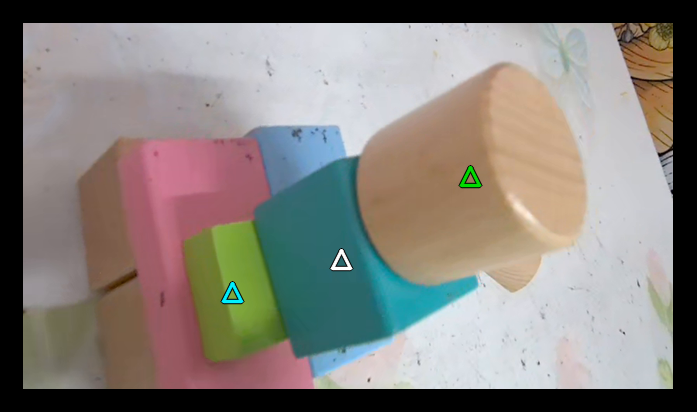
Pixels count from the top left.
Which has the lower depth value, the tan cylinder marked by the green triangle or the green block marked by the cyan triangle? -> It's the tan cylinder.
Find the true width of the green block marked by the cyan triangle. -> I'd say 16 millimetres.
